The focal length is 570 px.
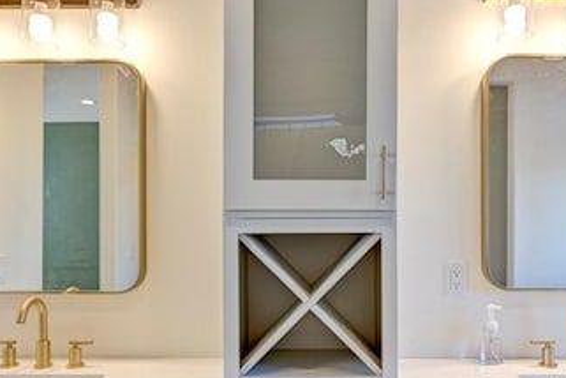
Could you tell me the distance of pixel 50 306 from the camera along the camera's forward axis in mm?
1792

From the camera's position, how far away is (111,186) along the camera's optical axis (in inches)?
70.2

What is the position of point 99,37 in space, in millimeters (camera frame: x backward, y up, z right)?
(-1785, 449, -551)

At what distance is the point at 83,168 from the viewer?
178 cm

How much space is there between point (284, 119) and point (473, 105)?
688 mm

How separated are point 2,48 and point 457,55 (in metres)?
1.41

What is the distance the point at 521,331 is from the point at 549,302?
12 centimetres

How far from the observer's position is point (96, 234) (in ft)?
5.85

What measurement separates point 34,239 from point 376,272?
1056mm

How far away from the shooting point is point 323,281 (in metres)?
1.42

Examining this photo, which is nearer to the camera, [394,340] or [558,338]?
[394,340]

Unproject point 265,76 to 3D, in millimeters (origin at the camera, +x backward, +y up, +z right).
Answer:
(-1426, 271, -41)

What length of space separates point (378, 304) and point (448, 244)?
1.16 feet

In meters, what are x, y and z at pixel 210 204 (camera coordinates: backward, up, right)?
(-1.79, -0.05, -0.22)

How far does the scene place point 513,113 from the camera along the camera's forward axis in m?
1.75

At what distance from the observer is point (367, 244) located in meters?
1.39

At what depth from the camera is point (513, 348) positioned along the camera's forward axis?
1.71 meters

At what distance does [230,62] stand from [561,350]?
130cm

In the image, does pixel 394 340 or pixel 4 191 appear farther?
pixel 4 191

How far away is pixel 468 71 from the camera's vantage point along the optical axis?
1.77 meters
